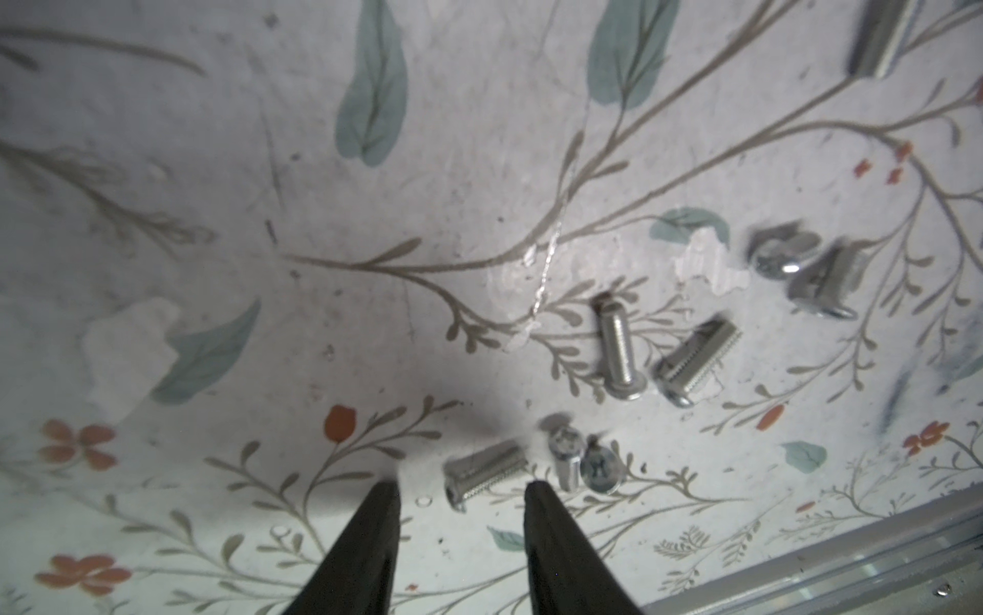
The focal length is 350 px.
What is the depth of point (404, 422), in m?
0.09
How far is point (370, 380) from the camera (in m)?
0.08
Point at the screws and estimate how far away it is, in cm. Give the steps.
Position in the image: (487, 472)
Opposite edges: (445, 492), (518, 444)
Apparent size = √((518 - 445)² + (492 - 444)²) = 87 px
Physical size ≈ 2.4 cm
Distance from the camera = focal length × physical size / apparent size = 350 × 2.4 / 87 = 9.7 cm
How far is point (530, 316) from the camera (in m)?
0.08
